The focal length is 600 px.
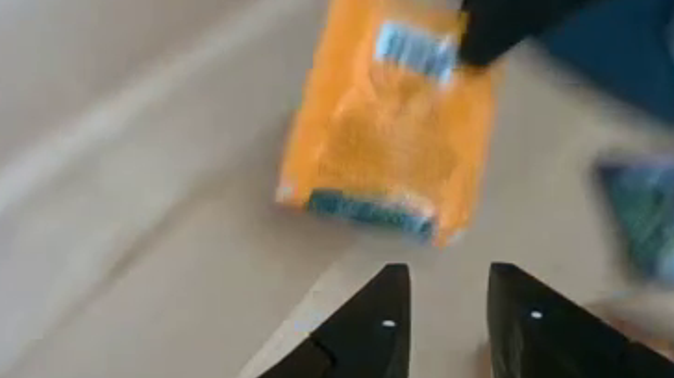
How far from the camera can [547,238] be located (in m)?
0.249

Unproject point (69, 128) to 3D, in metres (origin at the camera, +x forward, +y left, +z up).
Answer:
(0.196, 0.084, 0.019)

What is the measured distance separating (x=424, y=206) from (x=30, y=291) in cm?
11.7

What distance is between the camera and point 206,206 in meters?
0.201

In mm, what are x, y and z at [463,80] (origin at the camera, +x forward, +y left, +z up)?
(195, -42, 36)

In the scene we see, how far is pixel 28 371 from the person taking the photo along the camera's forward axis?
0.165 m

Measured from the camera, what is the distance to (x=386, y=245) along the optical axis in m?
0.219

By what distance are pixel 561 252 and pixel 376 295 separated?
18.4 cm

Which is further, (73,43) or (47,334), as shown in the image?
(73,43)

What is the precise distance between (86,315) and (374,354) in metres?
0.132

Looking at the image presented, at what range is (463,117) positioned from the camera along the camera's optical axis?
7.66 inches

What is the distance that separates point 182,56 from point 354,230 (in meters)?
0.089

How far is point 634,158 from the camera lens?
0.945 ft

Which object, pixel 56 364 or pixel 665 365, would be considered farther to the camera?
pixel 56 364

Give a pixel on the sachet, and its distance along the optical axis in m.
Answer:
(391, 132), 0.190 m

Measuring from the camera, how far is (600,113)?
29.4cm

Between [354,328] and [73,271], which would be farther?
[73,271]

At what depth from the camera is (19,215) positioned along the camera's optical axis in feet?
0.592
